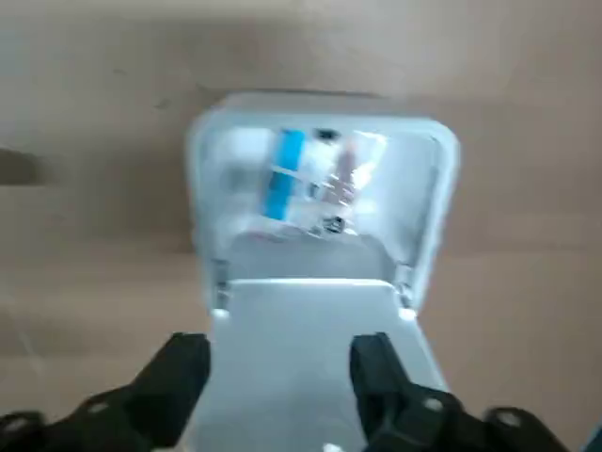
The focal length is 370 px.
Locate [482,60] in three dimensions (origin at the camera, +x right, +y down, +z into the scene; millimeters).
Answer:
(141, -134, 286)

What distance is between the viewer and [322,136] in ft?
0.98

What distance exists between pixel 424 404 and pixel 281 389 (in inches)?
4.44

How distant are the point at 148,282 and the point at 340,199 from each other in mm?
212

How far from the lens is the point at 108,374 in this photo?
42.9 centimetres

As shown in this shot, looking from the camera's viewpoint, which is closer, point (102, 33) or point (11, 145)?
point (102, 33)

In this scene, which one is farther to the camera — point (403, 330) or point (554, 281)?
point (554, 281)

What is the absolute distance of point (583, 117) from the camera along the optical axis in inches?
12.30

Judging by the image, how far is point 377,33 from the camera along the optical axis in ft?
0.90

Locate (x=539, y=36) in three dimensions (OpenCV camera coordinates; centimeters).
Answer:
(18.3, -15.0, 28.0)

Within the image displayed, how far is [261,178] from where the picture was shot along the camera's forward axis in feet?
1.05

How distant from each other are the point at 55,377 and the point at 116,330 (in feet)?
0.36

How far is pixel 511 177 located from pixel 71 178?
1.299 ft

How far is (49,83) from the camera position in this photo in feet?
0.91

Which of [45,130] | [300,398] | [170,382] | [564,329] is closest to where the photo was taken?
[170,382]

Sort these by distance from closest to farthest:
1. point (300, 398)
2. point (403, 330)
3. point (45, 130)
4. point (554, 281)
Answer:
point (300, 398) → point (403, 330) → point (45, 130) → point (554, 281)

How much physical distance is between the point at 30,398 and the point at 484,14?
62.0 centimetres

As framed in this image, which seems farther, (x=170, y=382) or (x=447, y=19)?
(x=447, y=19)

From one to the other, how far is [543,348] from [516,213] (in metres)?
0.21

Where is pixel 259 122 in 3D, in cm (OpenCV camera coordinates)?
(-2.3, -5.6, 19.0)

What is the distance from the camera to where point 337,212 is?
0.33 meters

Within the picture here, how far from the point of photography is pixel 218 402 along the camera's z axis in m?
0.18

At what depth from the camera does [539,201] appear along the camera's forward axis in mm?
349
